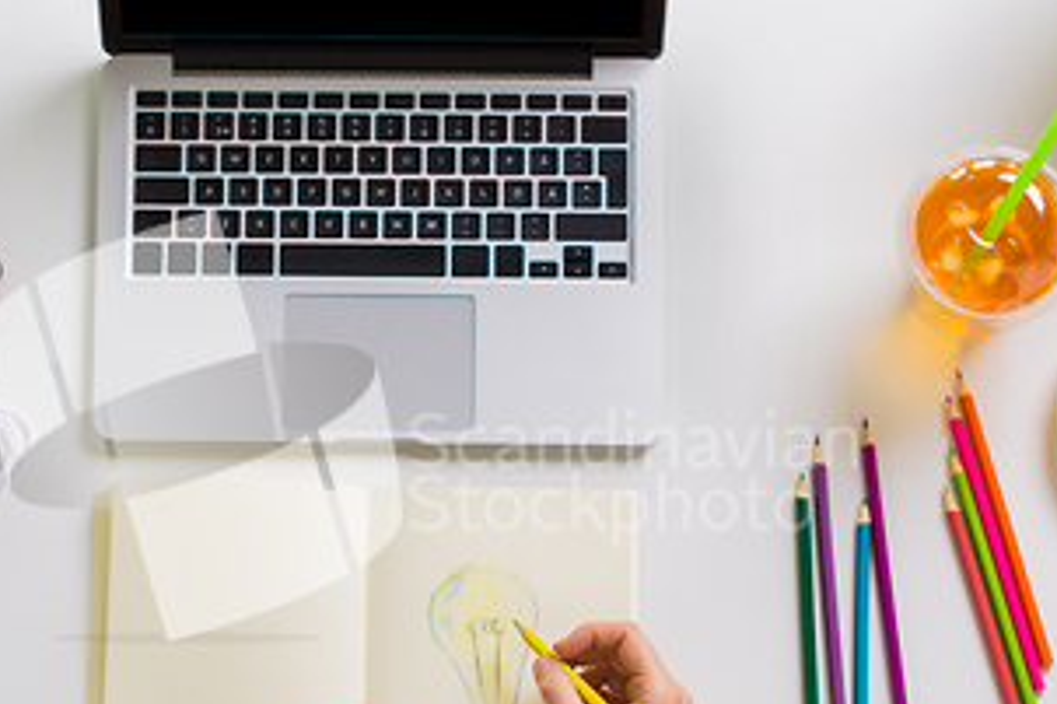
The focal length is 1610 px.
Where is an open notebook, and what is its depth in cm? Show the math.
Pixel: (341, 656)
Edge pixels: (89, 691), (628, 614)
Span in the image = √((628 - 89)² + (691 - 614)²) = 544 px
Physical span ≈ 30.2 cm
Distance from the camera = focal length × physical span / span in the image = 1610 × 30.2 / 544 = 89.4 cm
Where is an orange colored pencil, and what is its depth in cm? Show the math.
Pixel: (1002, 520)
Edge pixels: (957, 373), (1051, 667)
Span in the image = √((1051 - 957)² + (667 - 373)²) = 309 px
Physical span ≈ 17.4 cm
Distance from the camera = focal length × physical span / span in the image = 1610 × 17.4 / 309 = 90.7 cm
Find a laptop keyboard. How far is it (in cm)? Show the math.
Pixel: (383, 183)
Edge pixels: (134, 183), (628, 187)
Span in the image = √((628 - 134)² + (187 - 183)²) = 494 px
Physical span ≈ 27.8 cm
Distance from the camera = focal length × physical span / span in the image = 1610 × 27.8 / 494 = 90.6 cm
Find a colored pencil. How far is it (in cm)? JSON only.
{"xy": [883, 576], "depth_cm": 89.9}
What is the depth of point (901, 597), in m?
0.90
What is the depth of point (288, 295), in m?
0.90
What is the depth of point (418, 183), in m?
0.91
